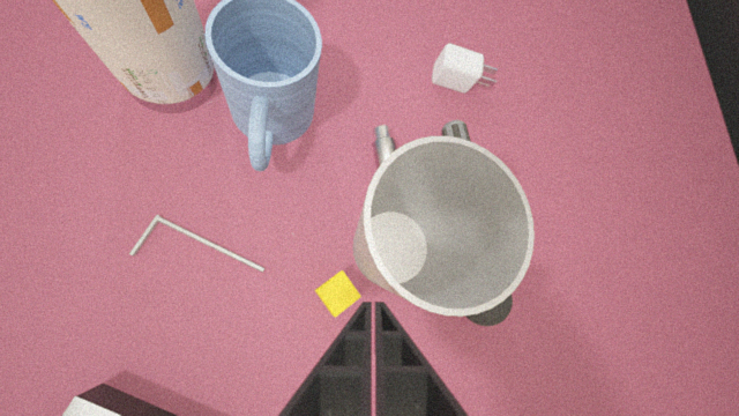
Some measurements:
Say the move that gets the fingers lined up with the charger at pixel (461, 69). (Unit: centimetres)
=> Right 7.5 centimeters, up 11.6 centimeters.
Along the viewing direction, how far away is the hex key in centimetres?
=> 24.3 centimeters.
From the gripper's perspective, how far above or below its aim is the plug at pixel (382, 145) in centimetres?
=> Up 5.4 centimeters.
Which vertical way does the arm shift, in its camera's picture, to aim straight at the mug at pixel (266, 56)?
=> Up.
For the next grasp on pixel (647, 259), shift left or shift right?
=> Right.
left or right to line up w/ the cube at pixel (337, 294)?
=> Left.
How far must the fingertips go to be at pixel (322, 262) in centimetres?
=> 14.1 centimeters.
